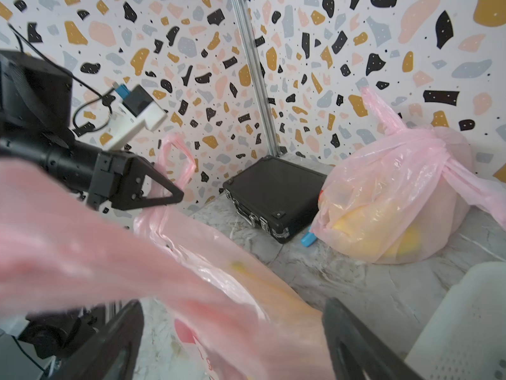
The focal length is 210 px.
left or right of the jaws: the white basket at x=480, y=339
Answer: right
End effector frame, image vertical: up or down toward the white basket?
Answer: down
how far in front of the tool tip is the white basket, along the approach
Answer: 7.9 cm
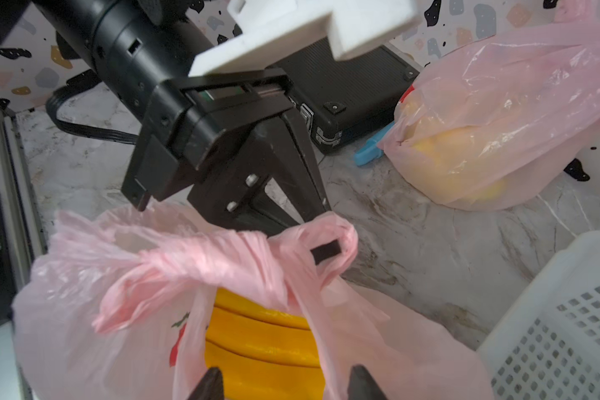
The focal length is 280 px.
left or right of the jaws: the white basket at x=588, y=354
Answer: right
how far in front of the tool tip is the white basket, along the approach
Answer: 15.3 cm
